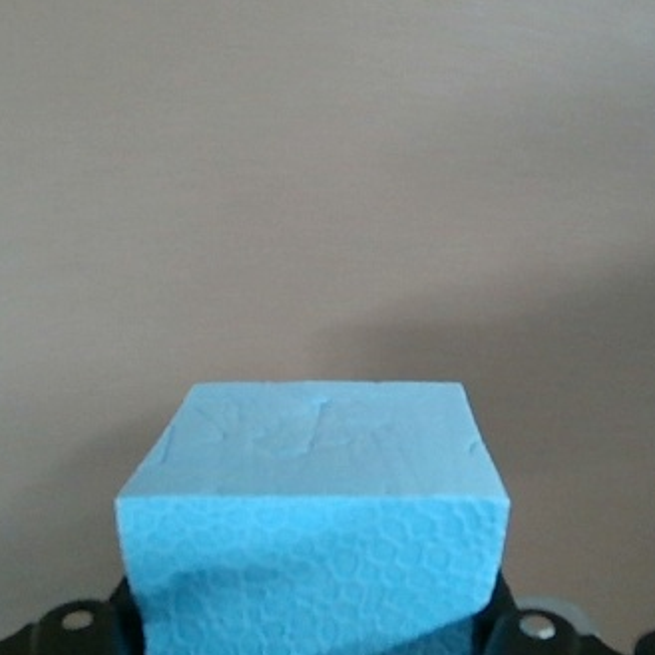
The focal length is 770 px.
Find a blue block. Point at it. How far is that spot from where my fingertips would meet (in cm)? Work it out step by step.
Where the fingertips would meet: pixel (324, 585), depth ≈ 16.4 cm
Blue block: pixel (315, 524), depth ≈ 11.2 cm
Ahead = object depth - fingertip depth = 11.2 - 16.4 = -5.2 cm
Right of the fingertips ≈ 0.2 cm
Down from the fingertips ≈ -2.9 cm
Straight-line distance = √(ahead² + right² + down²) = √((-5.2)² + 0.2² + (-2.9)²) = 6.0 cm
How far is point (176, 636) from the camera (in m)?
0.115
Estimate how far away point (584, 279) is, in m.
0.242
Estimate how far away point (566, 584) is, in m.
0.245
